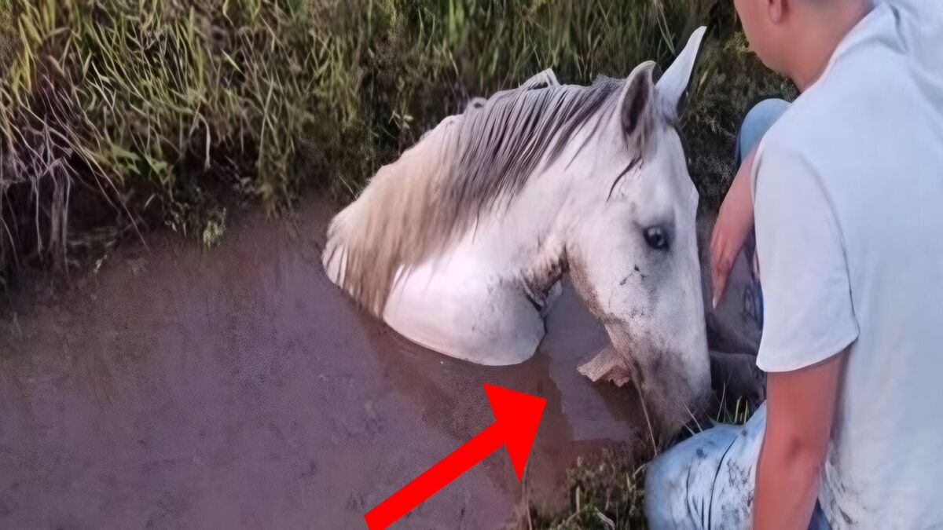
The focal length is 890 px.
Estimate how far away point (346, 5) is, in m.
1.606
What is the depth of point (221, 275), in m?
1.687
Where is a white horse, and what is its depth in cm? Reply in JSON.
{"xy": [538, 228], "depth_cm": 170.2}
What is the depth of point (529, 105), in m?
1.696
